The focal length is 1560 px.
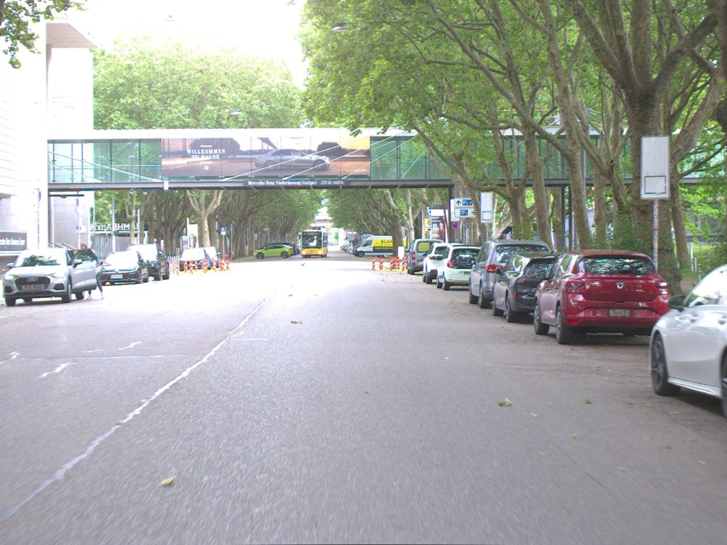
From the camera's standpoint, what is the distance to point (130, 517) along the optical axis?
877cm

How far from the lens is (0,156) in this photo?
248 ft

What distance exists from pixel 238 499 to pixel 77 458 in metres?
2.23

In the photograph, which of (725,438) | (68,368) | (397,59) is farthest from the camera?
(397,59)

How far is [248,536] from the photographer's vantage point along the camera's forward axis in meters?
8.19

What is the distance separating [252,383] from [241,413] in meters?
3.19

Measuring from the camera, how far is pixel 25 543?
26.2 ft

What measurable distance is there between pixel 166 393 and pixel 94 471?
5.52 meters

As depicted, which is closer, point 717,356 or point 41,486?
point 41,486

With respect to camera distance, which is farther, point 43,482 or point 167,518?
point 43,482

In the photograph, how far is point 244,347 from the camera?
75.6 feet

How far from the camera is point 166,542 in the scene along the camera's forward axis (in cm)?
800

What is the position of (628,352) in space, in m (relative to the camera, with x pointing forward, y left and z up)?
(23.34, -3.97, -1.18)

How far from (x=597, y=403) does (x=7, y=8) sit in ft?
97.3

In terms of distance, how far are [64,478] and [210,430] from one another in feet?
9.18

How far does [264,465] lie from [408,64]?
39.8m

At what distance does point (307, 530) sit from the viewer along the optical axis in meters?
8.45

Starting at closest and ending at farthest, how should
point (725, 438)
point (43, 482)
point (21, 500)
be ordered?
1. point (21, 500)
2. point (43, 482)
3. point (725, 438)

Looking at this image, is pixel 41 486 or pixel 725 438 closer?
pixel 41 486

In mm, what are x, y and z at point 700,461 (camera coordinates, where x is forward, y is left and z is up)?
(11531, -2493, -1387)

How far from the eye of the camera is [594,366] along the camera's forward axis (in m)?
20.5

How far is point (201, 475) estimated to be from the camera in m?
10.3

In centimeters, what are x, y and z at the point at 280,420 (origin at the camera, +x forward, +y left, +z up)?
(1373, 73, -130)
